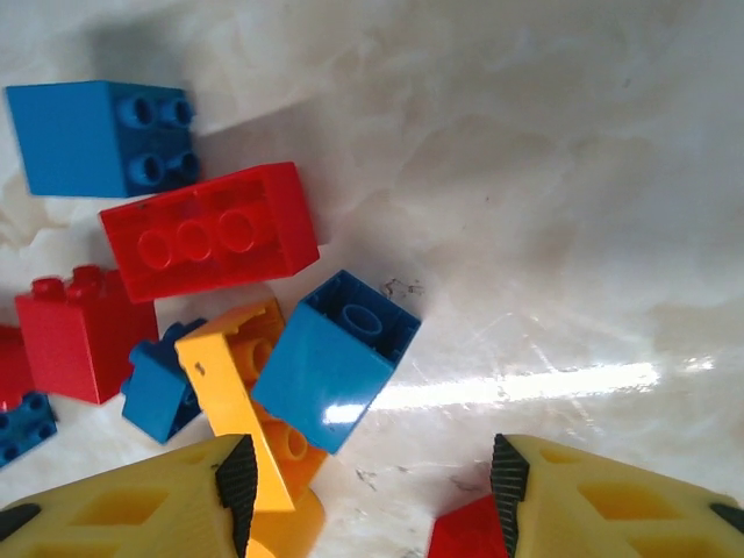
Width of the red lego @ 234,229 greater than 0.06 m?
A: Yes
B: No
B
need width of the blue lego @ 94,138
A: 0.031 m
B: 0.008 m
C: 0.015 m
A
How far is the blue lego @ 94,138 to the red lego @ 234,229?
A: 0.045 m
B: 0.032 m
A
